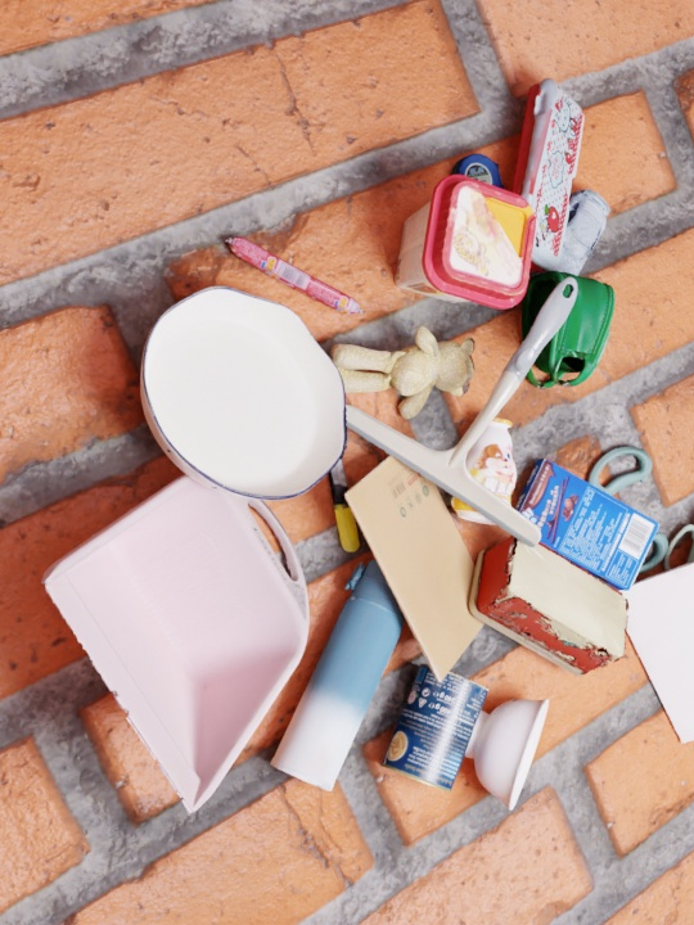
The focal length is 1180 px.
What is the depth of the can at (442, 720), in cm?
117.9
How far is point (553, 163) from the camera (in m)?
1.226
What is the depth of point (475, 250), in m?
1.119
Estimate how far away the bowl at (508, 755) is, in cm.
121.6
